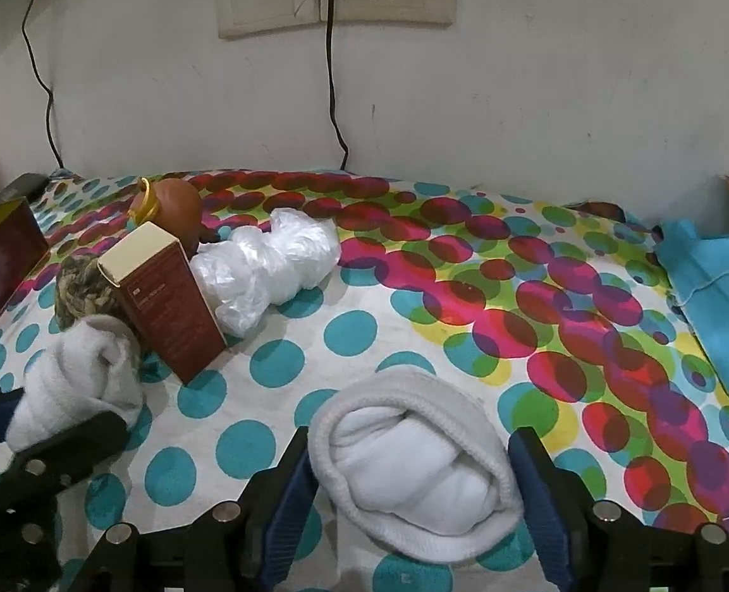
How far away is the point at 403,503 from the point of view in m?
0.087

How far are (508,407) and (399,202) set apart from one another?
157mm

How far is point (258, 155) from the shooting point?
0.301 meters

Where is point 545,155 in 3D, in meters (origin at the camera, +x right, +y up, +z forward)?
(0.119, 0.099, 0.232)

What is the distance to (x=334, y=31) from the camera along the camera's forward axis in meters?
0.216

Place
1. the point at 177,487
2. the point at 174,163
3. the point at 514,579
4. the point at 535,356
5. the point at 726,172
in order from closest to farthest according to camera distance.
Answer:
the point at 514,579 → the point at 177,487 → the point at 535,356 → the point at 726,172 → the point at 174,163

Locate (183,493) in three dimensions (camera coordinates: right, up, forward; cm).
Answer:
(-7.0, -7.0, 12.0)

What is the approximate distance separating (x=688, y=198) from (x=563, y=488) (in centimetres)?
25.6

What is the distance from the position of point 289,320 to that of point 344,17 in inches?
7.62

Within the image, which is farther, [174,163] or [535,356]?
[174,163]

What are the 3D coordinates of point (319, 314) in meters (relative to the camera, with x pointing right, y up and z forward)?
(-0.021, -0.009, 0.180)

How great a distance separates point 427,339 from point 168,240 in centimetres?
11.2

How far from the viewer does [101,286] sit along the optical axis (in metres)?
0.144

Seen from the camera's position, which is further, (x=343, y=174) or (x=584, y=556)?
(x=343, y=174)

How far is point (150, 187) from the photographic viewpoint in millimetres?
158

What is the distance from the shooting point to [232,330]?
0.160 meters

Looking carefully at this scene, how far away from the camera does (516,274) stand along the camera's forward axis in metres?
0.193

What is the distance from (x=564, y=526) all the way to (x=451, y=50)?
249mm

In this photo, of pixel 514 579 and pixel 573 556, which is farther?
pixel 514 579

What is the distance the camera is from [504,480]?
0.088 m

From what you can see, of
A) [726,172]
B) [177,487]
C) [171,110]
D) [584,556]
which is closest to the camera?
[584,556]

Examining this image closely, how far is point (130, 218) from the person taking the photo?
16.3cm

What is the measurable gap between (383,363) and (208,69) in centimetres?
26.9
